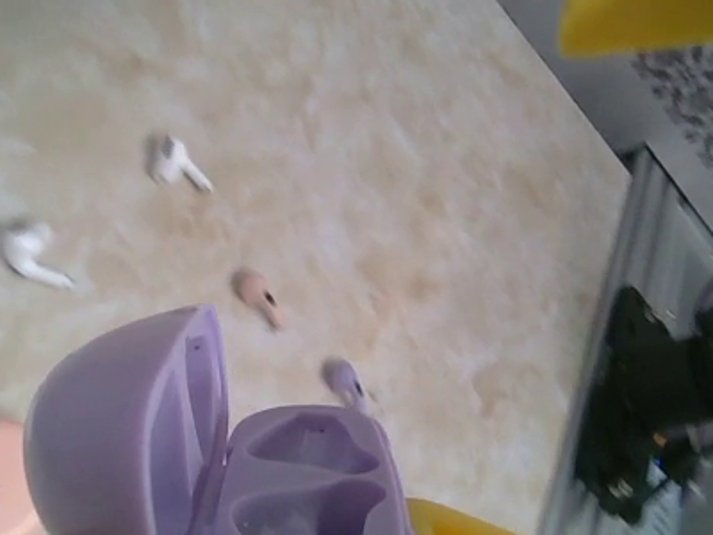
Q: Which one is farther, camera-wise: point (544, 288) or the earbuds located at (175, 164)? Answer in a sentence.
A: Point (544, 288) is the farther one.
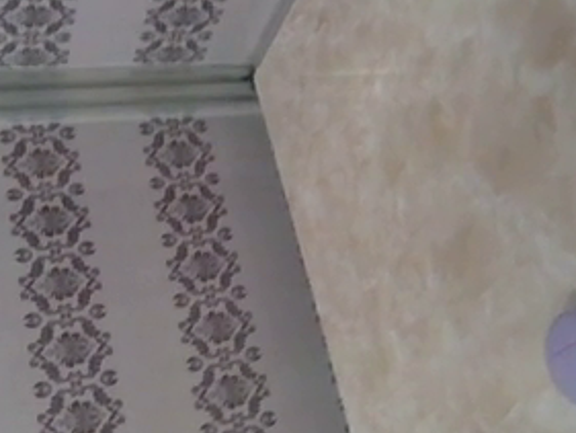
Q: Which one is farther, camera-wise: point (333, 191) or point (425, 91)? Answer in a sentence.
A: Point (333, 191) is the farther one.
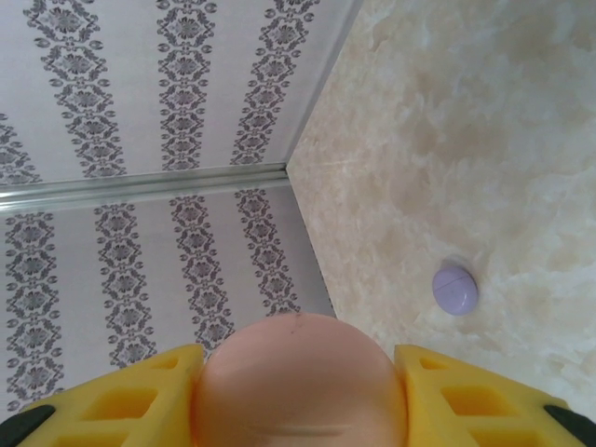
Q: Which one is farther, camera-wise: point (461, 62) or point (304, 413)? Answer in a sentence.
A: Point (461, 62) is the farther one.
